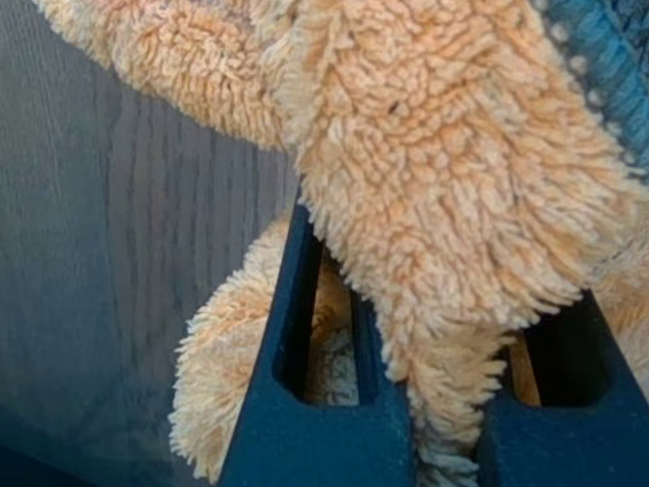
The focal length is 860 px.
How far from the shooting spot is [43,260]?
47.2cm

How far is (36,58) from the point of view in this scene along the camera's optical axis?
413 millimetres

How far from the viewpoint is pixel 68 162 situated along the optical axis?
1.446 feet

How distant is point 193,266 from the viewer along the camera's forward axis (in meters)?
0.467

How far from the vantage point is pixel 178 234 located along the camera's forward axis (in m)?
0.457

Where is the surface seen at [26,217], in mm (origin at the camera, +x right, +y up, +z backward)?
(-159, 14, -459)

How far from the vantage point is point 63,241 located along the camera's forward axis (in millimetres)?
464

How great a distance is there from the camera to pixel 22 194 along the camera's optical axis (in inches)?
17.79

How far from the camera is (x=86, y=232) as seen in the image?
460 mm

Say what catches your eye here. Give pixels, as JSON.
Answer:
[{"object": "cloth", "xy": [394, 16]}]

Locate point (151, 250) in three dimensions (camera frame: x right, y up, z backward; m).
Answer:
(-0.093, -0.003, -0.463)
